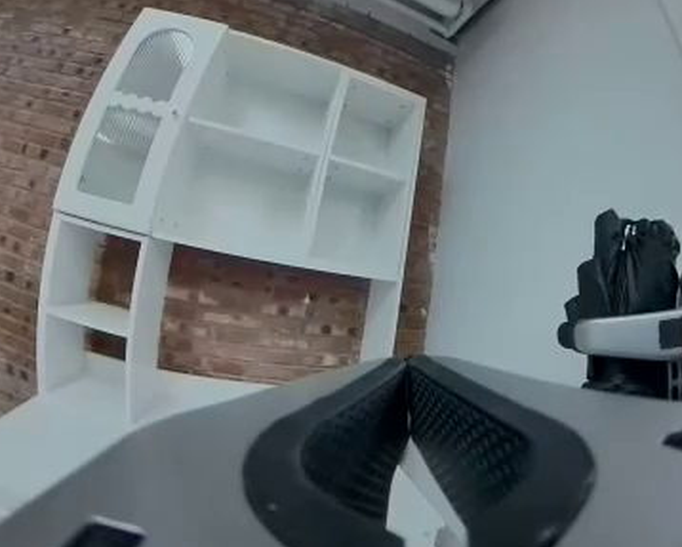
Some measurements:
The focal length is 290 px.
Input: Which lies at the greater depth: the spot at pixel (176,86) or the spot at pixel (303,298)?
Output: The spot at pixel (303,298).
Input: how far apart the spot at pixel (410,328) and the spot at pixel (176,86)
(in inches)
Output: 47.4 inches.
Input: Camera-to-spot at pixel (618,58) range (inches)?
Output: 15.4 inches.
